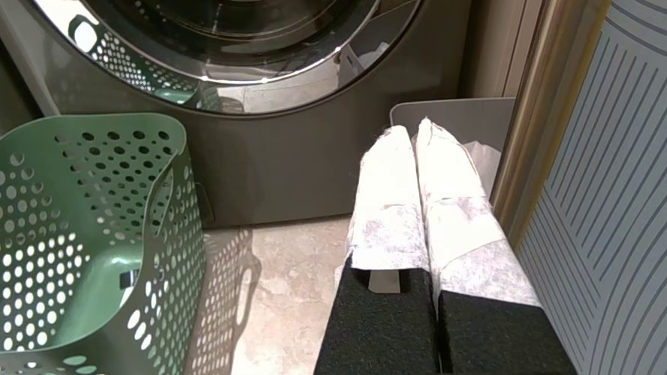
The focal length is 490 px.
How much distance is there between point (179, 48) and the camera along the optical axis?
2.273ft

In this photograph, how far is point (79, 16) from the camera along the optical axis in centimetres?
64.9

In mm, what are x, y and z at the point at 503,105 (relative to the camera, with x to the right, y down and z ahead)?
(280, -134, 770)

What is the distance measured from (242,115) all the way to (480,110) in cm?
38.3

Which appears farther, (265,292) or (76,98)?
(265,292)

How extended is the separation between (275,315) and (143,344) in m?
0.285

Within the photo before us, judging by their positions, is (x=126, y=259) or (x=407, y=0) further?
(x=126, y=259)

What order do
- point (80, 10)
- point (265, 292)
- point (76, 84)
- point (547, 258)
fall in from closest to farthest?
point (547, 258)
point (80, 10)
point (76, 84)
point (265, 292)

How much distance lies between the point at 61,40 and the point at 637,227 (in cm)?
72.1

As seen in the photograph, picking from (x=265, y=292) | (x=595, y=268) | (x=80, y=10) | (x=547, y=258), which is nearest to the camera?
(x=595, y=268)

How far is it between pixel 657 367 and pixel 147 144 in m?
0.732

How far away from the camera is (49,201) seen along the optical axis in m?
0.822

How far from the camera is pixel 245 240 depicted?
3.192 feet

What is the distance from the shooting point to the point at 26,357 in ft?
1.676

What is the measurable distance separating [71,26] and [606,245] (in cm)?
68.4

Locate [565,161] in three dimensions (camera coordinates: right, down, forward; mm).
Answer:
(190, -21, 380)

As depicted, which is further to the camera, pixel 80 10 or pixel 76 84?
pixel 76 84

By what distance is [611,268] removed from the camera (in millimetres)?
371

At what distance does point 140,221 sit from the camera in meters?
0.916

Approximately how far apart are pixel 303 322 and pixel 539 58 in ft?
2.198

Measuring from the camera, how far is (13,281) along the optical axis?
2.491ft

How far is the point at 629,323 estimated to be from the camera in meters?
0.363

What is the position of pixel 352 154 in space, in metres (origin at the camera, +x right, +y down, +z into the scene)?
(0.037, -0.060, 0.872)
